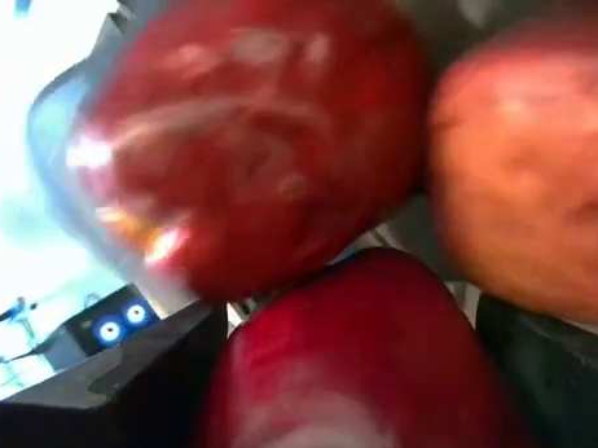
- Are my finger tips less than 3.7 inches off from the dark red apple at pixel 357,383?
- Yes
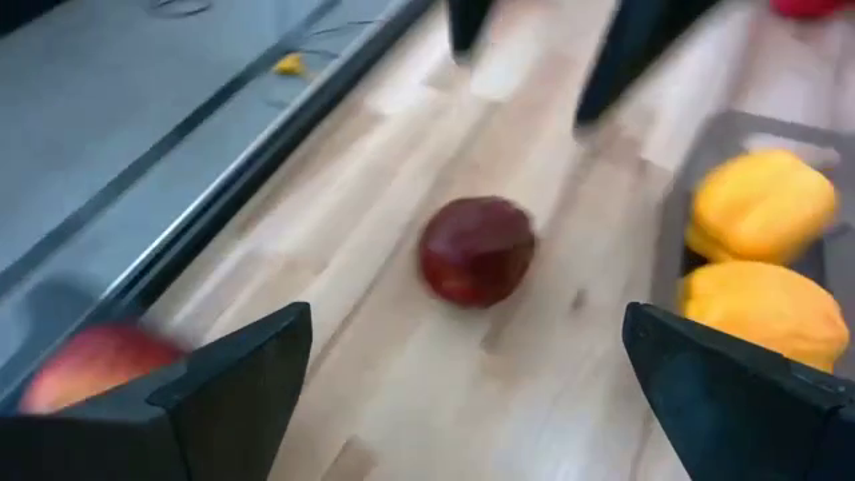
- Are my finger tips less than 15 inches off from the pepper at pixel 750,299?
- Yes
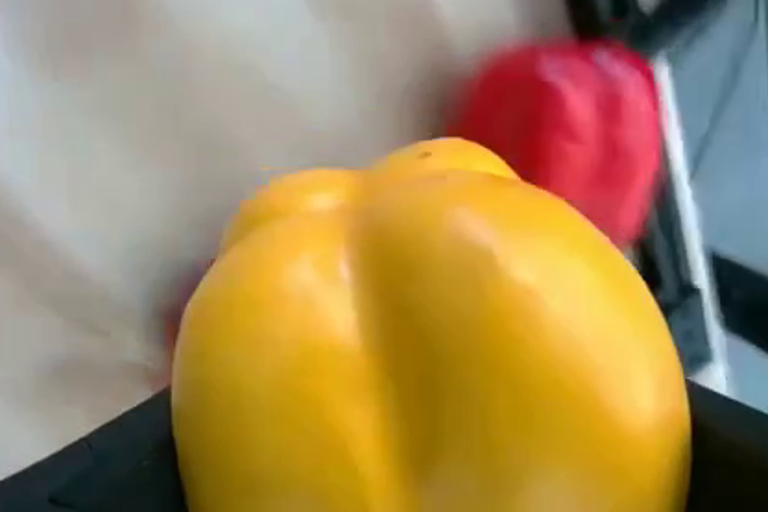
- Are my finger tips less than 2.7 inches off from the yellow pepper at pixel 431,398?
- Yes
